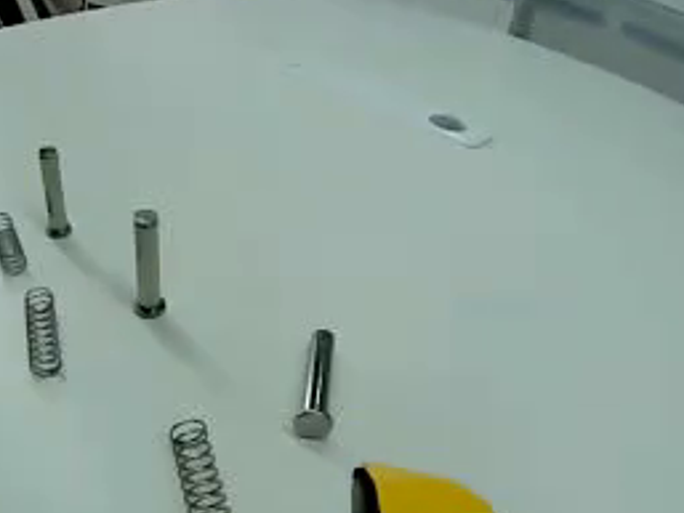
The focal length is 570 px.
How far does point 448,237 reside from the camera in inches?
15.14

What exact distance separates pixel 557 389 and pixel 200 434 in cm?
18.5

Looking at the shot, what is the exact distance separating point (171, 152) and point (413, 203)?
0.643 feet

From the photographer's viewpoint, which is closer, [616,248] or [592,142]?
[616,248]

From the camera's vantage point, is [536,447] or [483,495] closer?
[483,495]

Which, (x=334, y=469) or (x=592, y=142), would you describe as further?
(x=592, y=142)

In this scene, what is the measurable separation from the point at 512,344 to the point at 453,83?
1.515 feet

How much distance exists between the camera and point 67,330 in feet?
0.840

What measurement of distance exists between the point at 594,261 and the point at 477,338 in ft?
0.481

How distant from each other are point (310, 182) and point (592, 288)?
0.223 m

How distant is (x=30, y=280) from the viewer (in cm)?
28.1

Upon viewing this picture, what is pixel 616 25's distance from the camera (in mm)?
922

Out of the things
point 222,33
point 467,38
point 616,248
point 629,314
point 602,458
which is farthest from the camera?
point 467,38

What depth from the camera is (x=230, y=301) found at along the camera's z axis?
11.73 inches

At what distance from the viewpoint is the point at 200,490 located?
203mm

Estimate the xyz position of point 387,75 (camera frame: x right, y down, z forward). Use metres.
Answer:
(0.064, -0.220, 0.676)

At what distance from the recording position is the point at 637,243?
1.390 feet

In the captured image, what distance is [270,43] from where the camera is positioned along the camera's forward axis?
0.743m

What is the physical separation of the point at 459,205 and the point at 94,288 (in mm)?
271

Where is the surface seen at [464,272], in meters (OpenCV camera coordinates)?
(0.079, 0.011, 0.355)

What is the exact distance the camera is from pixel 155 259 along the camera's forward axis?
0.261 meters

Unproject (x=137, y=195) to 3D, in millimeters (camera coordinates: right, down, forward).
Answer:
(-142, -43, 371)

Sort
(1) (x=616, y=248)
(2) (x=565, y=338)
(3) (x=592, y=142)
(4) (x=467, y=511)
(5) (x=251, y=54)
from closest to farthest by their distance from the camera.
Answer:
(4) (x=467, y=511)
(2) (x=565, y=338)
(1) (x=616, y=248)
(3) (x=592, y=142)
(5) (x=251, y=54)
